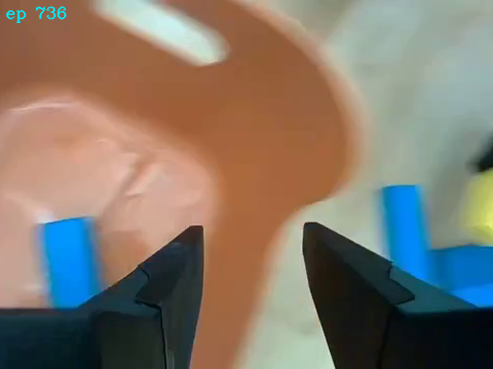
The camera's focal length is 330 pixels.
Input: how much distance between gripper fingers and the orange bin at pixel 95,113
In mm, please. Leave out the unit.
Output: 148
